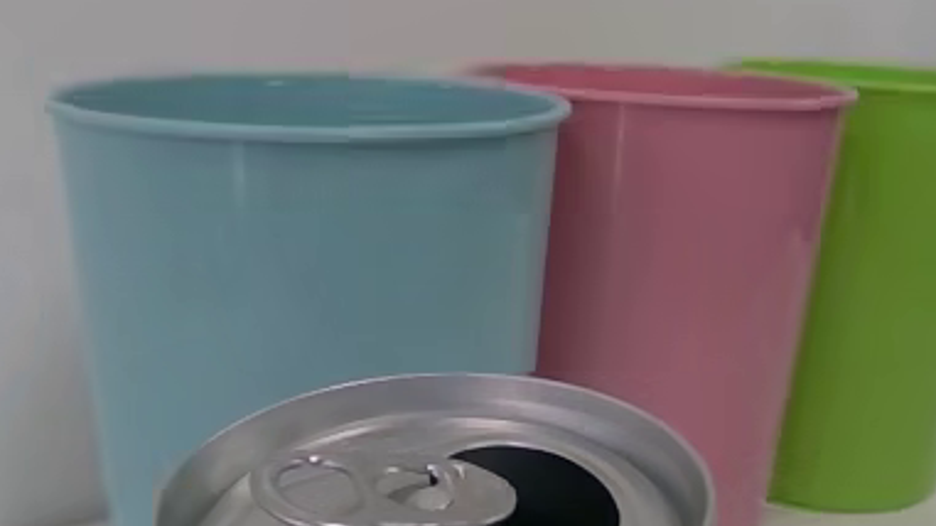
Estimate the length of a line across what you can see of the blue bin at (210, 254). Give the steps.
True size ~ 13.8 cm
Edge pixels: (97, 403), (535, 345)
Apparent size = sqrt((535 - 97)**2 + (403 - 345)**2) = 442 px
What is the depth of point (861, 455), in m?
0.50
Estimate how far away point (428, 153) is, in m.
0.25
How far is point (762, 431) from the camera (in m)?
0.42
